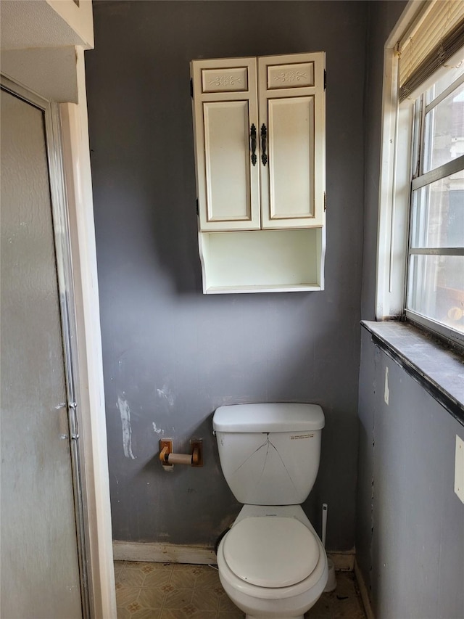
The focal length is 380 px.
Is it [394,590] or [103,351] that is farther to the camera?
[103,351]

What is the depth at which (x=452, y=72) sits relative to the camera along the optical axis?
43.3 inches

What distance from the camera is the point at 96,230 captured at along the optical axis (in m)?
1.71

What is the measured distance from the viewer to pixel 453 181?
1.11m

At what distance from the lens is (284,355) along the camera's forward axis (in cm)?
172

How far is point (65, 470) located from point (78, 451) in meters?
0.06

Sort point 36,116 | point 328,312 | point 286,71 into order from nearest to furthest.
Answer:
point 36,116, point 286,71, point 328,312

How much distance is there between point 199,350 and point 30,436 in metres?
0.90

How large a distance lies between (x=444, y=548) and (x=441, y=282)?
0.72m

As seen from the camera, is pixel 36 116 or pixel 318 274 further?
pixel 318 274

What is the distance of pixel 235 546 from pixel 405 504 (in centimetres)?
64

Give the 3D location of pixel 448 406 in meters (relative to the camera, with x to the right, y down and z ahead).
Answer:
(0.45, 0.20, 0.79)

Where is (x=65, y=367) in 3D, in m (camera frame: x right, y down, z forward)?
(-0.45, 0.16, 1.04)

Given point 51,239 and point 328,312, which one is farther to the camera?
point 328,312

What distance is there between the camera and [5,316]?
2.71 ft

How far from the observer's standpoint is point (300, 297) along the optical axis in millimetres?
1677

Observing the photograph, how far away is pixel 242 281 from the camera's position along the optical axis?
1.69 m

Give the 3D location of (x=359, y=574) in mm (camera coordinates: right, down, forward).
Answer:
(564, 1172, 1691)

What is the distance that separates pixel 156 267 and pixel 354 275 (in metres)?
0.87

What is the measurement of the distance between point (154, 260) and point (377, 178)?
0.97 metres

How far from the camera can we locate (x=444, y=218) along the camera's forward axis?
1.18 m

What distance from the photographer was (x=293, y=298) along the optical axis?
1679mm

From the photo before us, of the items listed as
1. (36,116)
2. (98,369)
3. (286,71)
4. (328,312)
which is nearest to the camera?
(36,116)
